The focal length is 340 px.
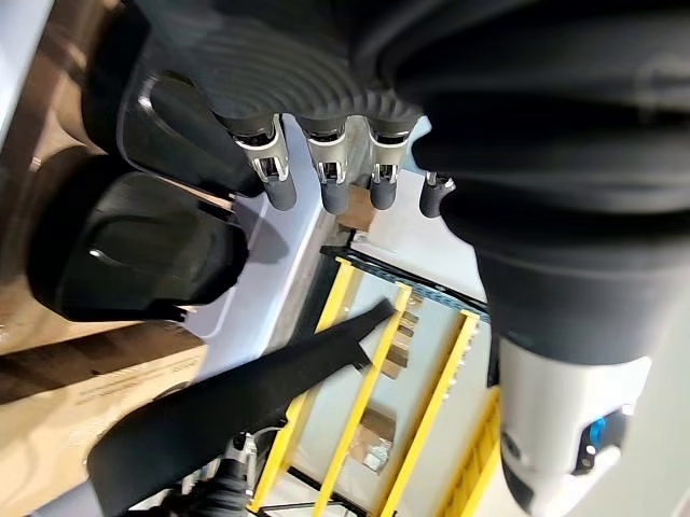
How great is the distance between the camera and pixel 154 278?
36.5cm

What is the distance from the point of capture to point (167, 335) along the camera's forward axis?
404 millimetres

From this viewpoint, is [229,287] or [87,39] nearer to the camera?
[87,39]

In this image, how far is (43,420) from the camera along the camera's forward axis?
0.284 metres

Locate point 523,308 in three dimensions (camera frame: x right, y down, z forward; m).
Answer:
(0.031, 0.006, 0.061)

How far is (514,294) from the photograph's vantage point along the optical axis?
0.199ft

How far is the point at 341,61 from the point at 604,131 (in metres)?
0.049

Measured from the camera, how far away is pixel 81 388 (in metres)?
0.301

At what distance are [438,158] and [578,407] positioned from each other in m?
0.054

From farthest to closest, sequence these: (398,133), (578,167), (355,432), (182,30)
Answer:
(355,432)
(398,133)
(182,30)
(578,167)

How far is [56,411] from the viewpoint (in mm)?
292

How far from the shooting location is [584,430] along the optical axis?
0.066 meters

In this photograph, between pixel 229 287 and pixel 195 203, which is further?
pixel 229 287

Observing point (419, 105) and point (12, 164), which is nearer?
point (419, 105)

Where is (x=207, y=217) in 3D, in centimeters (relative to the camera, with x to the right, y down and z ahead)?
(-17.0, -7.2, 39.7)

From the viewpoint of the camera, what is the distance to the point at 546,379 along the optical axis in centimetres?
6.4

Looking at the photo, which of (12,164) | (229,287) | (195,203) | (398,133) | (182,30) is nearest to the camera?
(182,30)

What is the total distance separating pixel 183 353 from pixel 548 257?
42.2 centimetres

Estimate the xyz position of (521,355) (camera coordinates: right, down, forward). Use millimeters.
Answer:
(33, 15, 66)

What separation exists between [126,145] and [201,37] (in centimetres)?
26.0

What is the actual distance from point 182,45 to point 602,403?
110 millimetres

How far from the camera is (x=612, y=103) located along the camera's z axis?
0.140 feet
